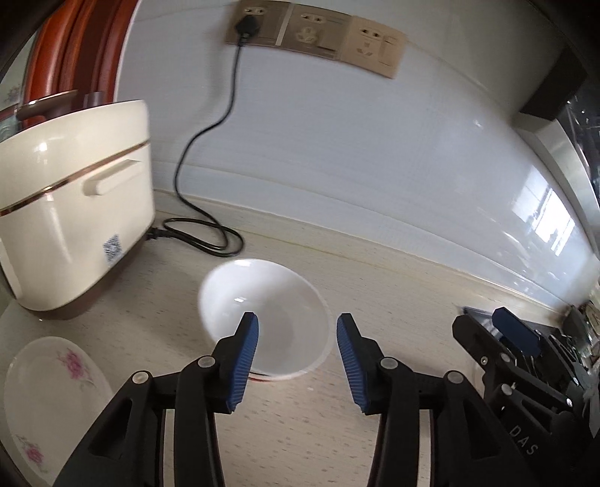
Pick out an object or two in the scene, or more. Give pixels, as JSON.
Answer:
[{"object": "white bowl", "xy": [262, 318]}, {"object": "brass-coloured socket panel", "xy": [314, 38]}, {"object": "cream rice cooker", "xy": [71, 224]}, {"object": "white plate", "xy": [49, 404]}]

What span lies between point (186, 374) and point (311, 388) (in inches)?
7.11

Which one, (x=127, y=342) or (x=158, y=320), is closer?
(x=127, y=342)

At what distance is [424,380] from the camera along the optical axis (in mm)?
65

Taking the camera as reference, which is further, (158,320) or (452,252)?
(452,252)

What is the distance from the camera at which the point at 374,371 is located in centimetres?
7.4

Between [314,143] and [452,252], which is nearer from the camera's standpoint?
[314,143]

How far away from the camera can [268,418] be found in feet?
0.578

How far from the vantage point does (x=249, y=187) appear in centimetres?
35.4

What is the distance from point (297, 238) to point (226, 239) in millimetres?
118

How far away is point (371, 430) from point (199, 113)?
47.1 cm

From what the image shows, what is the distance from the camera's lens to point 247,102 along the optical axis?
0.275 metres

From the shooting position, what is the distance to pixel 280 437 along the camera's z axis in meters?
0.163

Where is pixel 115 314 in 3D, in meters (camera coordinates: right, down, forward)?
(-0.215, 0.069, 0.207)

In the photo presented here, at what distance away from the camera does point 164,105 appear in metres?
0.273

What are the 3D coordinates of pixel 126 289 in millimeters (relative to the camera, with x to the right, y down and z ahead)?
(-220, 42, 239)

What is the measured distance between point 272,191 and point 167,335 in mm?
257

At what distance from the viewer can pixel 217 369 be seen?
0.074m
